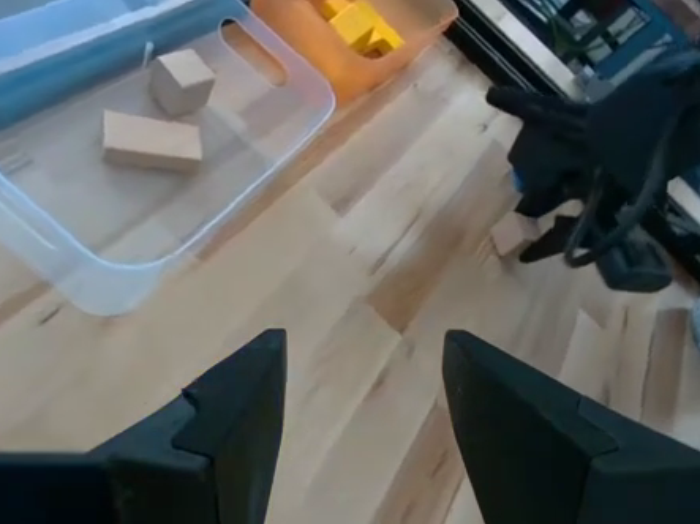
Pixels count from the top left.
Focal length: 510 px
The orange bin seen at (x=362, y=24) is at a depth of 462 millimetres.
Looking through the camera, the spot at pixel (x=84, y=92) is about 323 millimetres away.
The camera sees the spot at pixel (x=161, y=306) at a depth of 290 millimetres.
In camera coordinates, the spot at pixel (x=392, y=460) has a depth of 318 millimetres.
